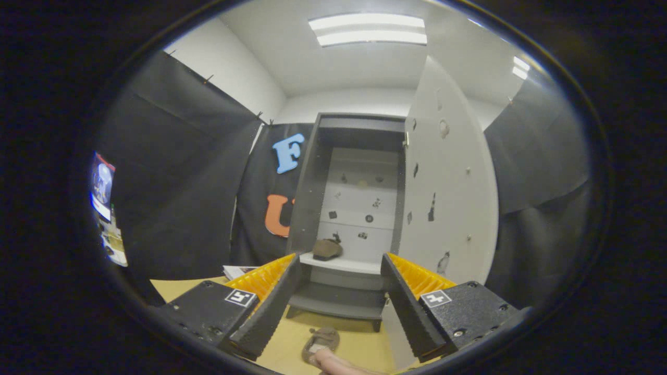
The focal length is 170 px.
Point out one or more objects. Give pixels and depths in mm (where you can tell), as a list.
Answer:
- small dark shoe cabinet (348, 208): 777 mm
- pale shelf (344, 264): 524 mm
- ceiling light (370, 29)
- yellowish tabletop (359, 344)

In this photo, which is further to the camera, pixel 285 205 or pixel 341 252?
pixel 285 205

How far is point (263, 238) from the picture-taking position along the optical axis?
1.062 m

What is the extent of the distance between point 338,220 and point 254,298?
709 mm

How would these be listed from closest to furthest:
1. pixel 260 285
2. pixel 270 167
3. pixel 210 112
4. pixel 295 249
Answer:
pixel 260 285 → pixel 295 249 → pixel 210 112 → pixel 270 167

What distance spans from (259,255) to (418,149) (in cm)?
120.4

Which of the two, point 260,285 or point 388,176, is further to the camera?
point 388,176

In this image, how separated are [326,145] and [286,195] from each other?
0.577 metres

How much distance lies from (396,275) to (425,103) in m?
0.460

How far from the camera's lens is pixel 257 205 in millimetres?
1138

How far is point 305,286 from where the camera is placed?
65.7cm

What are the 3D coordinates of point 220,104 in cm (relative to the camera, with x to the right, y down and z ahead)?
(-84.8, -69.9, 81.2)

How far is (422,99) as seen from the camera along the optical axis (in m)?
0.368

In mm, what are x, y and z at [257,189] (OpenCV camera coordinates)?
(-613, 0, 1174)

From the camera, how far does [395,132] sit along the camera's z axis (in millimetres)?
582

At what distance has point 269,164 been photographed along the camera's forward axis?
4.124ft

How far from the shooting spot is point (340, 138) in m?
0.735

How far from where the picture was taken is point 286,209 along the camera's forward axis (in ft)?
3.702
